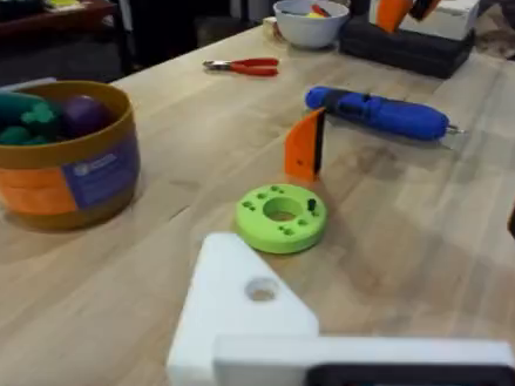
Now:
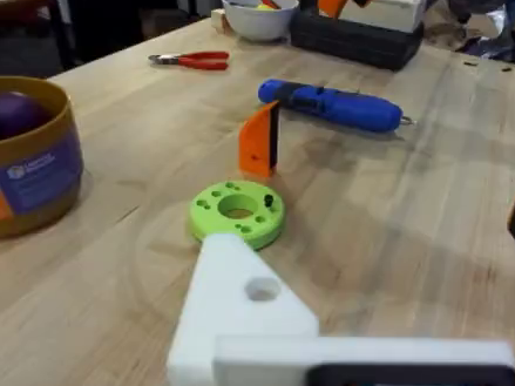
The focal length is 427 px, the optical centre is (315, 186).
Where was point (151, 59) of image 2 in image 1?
[205, 65]
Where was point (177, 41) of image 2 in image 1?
[230, 48]
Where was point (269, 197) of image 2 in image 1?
[312, 201]
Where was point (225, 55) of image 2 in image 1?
[275, 62]
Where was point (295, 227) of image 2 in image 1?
[336, 231]
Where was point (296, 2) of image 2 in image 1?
[346, 10]
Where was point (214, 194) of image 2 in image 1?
[259, 196]
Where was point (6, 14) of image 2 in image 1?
[74, 22]
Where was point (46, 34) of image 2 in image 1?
[109, 40]
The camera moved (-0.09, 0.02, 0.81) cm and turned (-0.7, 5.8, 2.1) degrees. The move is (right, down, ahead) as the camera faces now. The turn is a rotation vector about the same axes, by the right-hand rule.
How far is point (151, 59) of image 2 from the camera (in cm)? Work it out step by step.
Match in image 1: (205, 65)
Lens distortion: small
Without the rotation = (205, 65) rotated by (0.7, -5.8, -2.1) degrees = (152, 60)
Shift in x = 152 - 151 = 1 px, too small to triangulate
Estimated depth: about 73.0 cm
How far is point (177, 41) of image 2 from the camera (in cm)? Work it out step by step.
Match in image 1: (230, 48)
Lens distortion: small
Without the rotation = (230, 48) rotated by (0.7, -5.8, -2.1) degrees = (178, 43)
Shift in y = 43 - 41 = 2 px, too small to triangulate
Estimated depth: about 82.1 cm
